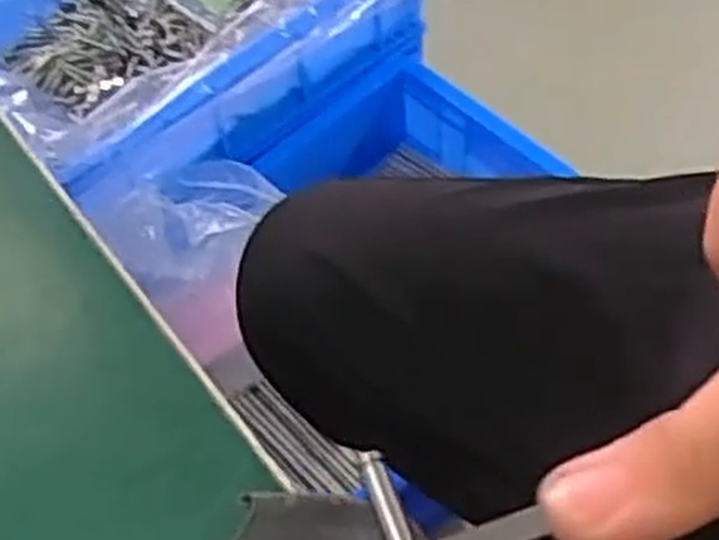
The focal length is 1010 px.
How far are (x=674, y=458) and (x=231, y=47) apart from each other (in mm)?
701

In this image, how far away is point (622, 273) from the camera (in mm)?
429

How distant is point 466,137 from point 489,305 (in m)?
0.498

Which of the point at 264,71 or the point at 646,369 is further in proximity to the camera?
the point at 264,71

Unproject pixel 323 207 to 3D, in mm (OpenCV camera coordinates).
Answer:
(-17, -31, 487)

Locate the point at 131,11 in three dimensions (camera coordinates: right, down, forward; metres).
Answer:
(-0.213, -0.240, 0.930)

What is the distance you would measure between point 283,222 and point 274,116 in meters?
0.420

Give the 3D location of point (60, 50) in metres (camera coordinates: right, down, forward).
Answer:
(-0.276, -0.202, 0.926)

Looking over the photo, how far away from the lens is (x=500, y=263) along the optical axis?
43.9 cm

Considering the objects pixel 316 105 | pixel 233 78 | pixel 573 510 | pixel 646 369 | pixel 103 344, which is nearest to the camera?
pixel 573 510

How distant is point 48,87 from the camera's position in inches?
35.94

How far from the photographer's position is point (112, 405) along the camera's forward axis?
2.382 feet

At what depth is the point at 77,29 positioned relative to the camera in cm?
93.7

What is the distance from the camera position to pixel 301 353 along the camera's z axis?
0.463 metres

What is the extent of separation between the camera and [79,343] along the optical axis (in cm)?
72.1

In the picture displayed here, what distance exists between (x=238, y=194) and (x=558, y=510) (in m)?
0.579

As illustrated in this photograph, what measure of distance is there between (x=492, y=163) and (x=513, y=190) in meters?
0.474

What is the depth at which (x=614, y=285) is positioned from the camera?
42.7cm

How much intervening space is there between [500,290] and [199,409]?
1.204ft

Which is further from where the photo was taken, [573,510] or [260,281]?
[260,281]

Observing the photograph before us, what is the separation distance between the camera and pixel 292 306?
0.455 m

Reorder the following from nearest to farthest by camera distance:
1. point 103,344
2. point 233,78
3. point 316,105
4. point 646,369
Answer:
point 646,369 < point 103,344 < point 233,78 < point 316,105

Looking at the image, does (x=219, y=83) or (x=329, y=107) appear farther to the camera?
(x=329, y=107)
